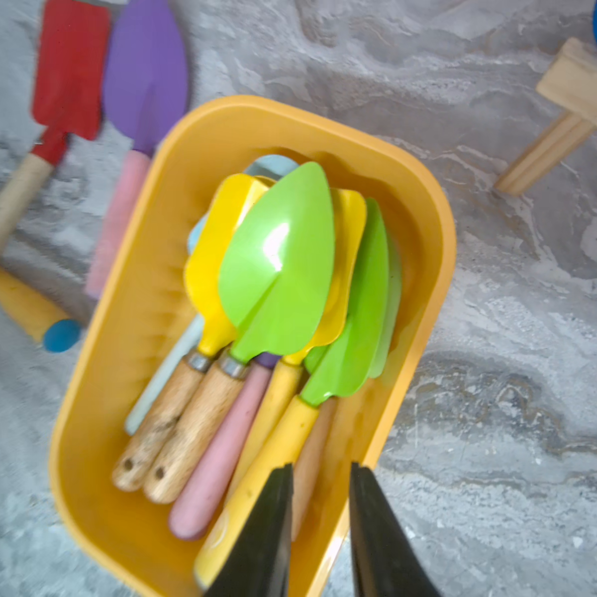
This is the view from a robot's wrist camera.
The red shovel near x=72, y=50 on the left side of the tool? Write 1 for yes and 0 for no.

1

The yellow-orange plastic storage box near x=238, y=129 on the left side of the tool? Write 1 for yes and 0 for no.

1

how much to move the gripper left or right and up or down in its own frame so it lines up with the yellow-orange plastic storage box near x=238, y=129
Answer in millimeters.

To line the gripper up with the yellow-orange plastic storage box near x=238, y=129 in its own frame, it should move 49 millimeters left and 81 millimeters up.

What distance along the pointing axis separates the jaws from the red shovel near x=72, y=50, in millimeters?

Moving straight along its axis, the tool tip reaches the level of the red shovel near x=72, y=50 after 244 millimeters.

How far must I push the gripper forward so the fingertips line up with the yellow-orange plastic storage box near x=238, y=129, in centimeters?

The fingertips would draw level with the yellow-orange plastic storage box near x=238, y=129 after a forward move of 14.2 centimeters.

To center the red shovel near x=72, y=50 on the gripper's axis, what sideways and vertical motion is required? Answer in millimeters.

The in-plane displacement from the gripper axis to the red shovel near x=72, y=50 amounts to 196 millimeters left and 130 millimeters up.

